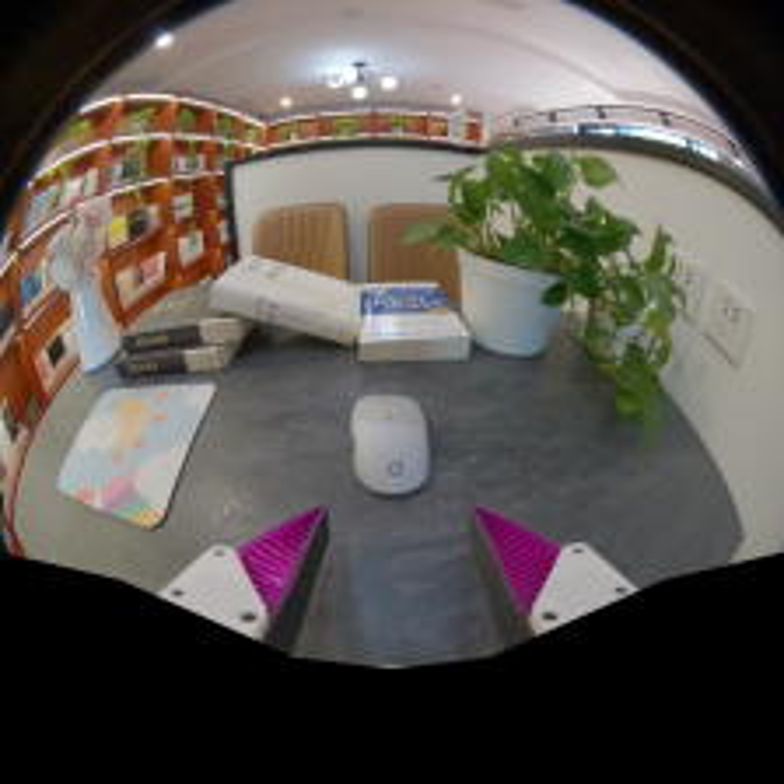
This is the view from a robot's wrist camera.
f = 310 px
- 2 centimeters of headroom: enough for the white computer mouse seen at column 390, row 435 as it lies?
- No.
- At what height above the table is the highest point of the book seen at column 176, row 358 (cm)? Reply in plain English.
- Its top is 3.2 centimeters up.
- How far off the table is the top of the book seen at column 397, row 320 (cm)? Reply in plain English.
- It reaches 3.3 centimeters.
